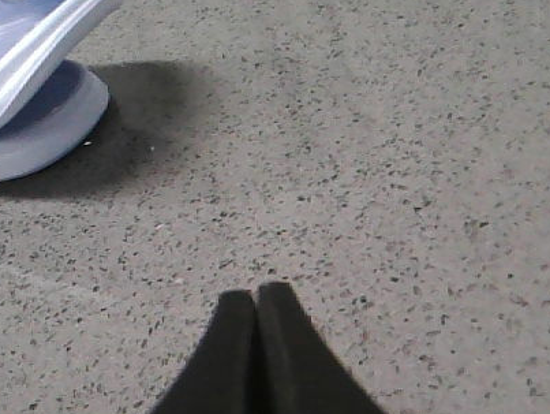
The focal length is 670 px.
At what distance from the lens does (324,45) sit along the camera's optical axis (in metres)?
0.323

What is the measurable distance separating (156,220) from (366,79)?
0.111m

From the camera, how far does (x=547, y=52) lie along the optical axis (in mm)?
269

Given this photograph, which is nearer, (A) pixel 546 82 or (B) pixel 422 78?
(A) pixel 546 82

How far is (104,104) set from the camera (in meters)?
0.333

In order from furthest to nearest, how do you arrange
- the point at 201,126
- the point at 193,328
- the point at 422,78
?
the point at 201,126 > the point at 422,78 > the point at 193,328

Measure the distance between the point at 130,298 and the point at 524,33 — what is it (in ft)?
0.637

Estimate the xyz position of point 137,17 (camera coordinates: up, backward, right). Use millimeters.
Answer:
(119, -409, -86)

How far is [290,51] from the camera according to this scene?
1.079 feet

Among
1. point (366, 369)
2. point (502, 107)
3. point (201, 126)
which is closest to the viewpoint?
point (366, 369)

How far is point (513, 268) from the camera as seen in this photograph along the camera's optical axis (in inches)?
8.20

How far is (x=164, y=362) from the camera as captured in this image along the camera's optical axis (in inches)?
8.88

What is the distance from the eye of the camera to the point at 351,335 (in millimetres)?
210

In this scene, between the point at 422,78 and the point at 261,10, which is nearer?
the point at 422,78

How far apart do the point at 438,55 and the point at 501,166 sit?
0.074 m

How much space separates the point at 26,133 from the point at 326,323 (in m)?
0.170

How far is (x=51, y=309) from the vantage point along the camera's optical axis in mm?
259

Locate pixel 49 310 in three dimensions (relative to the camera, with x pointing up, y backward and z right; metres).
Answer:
(-0.039, -0.259, -0.086)

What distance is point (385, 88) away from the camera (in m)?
0.286

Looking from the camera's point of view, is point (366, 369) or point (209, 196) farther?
point (209, 196)

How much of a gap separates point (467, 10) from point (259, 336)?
0.830ft

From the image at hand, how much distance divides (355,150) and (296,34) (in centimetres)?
10.0

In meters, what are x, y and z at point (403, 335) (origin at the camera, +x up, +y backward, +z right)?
(-0.038, -0.205, 0.038)
